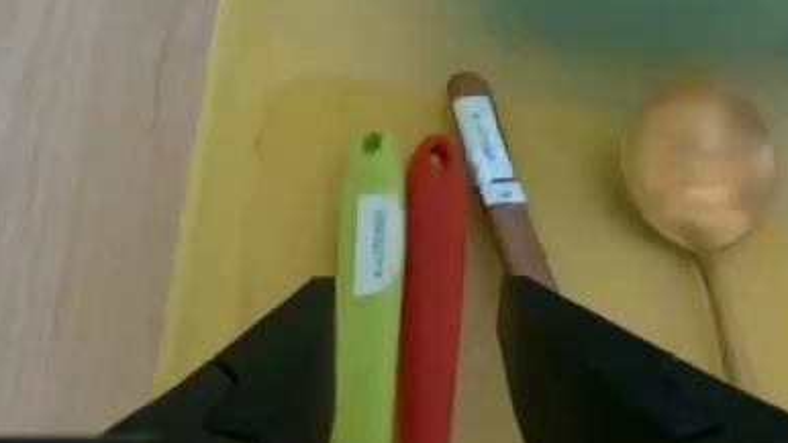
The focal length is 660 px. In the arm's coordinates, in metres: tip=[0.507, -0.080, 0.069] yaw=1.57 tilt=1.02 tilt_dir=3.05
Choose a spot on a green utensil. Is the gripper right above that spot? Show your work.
Green utensil: pixel (366, 299)
Spot straight below the gripper: (374, 393)
Offset right in the image ≈ -0.002 m
Offset up in the image ≈ 0.020 m
Image right, in the arm's axes = (cos(yaw), sin(yaw)) = (cos(1.57), sin(1.57)) = (0.001, 1.000)
Image up, in the arm's axes = (-sin(yaw), cos(yaw)) = (-1.000, 0.001)
Move = offset right × image right + offset up × image up = -0.002 × (0.001, 1.000) + 0.020 × (-1.000, 0.001) = (-0.020, -0.002) m
Target = tip + move = (0.507, -0.080) + (-0.020, -0.002) = (0.487, -0.082) m
Distance to move = √((-0.020)² + (-0.002)²) = 0.02010 m
Lined up (within 0.02 m)? 0.02010 ≥ 0.02, so no
